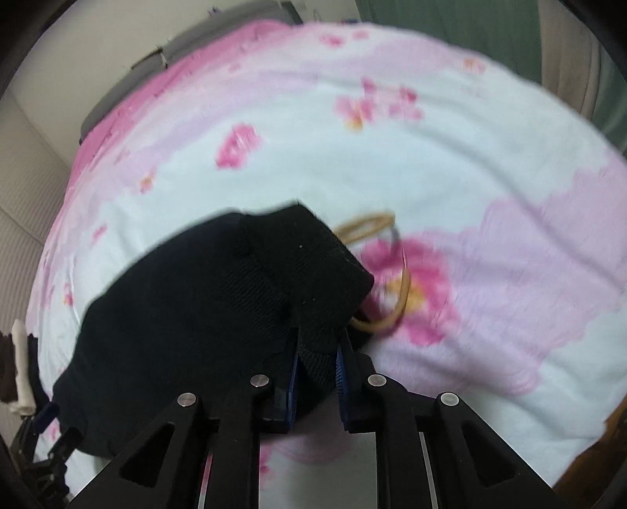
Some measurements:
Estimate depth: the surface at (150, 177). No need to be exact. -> 29 centimeters
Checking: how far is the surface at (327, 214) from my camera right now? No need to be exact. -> 17 centimeters
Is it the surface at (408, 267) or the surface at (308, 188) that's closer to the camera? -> the surface at (408, 267)
